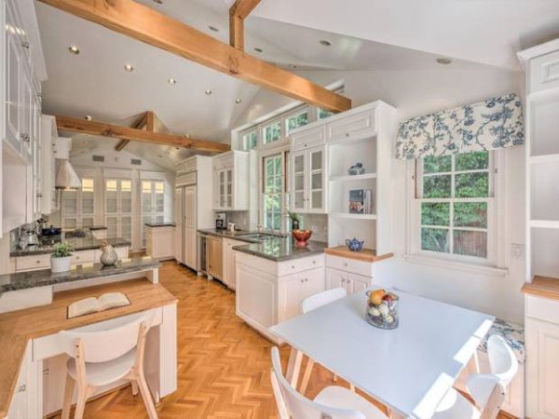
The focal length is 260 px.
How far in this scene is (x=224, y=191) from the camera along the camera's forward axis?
5.11m

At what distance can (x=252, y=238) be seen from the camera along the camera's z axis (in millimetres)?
4044

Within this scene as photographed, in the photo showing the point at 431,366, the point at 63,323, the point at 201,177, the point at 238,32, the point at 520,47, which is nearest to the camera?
the point at 431,366

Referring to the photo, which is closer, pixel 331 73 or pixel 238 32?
pixel 238 32

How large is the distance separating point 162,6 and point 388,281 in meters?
3.91

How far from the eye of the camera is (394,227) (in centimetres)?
286

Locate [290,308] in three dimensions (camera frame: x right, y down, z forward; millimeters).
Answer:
(105, 1005, 2635)

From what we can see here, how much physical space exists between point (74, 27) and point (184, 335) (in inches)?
148

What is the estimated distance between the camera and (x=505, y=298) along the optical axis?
2188 millimetres

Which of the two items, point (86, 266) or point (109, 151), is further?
point (109, 151)

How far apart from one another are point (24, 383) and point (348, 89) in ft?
12.5

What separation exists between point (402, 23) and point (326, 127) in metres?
1.29

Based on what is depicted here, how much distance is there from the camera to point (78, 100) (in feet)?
13.7

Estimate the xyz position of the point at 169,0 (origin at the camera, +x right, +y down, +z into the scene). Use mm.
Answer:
(-1162, -2195, 2695)

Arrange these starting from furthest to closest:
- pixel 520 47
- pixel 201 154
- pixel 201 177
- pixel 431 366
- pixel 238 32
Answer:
pixel 201 154, pixel 201 177, pixel 238 32, pixel 520 47, pixel 431 366

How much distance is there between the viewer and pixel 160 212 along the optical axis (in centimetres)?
794

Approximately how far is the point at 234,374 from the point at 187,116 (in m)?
4.61

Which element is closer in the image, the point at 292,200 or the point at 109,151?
the point at 292,200

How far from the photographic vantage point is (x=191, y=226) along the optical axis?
560 cm

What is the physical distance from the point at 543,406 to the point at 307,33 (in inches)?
132

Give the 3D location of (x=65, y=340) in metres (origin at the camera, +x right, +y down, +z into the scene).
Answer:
(-1.11, 0.68, 1.32)

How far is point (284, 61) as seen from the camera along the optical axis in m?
3.49

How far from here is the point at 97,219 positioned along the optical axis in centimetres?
696
